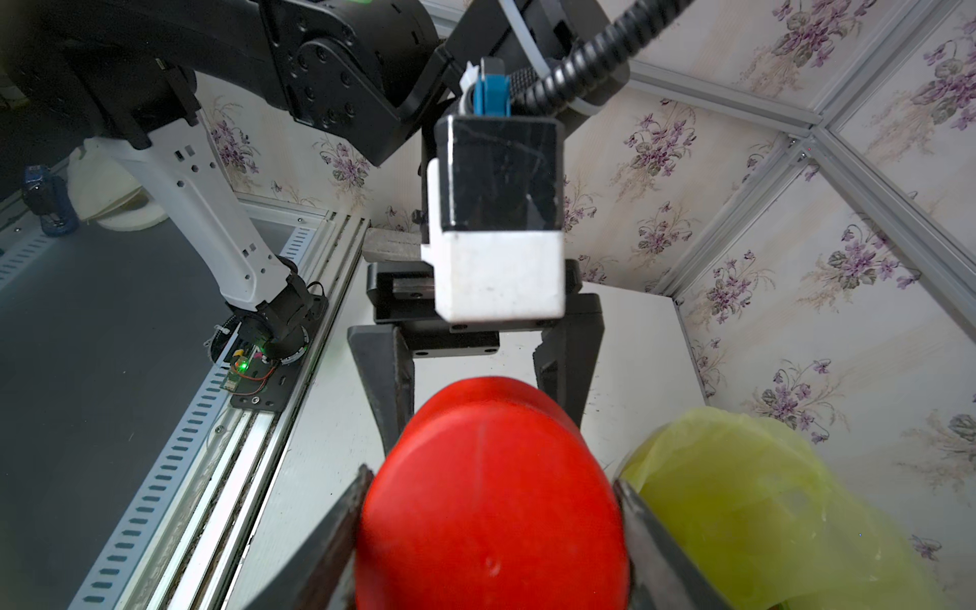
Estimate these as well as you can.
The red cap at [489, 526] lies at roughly 72 mm from the camera.
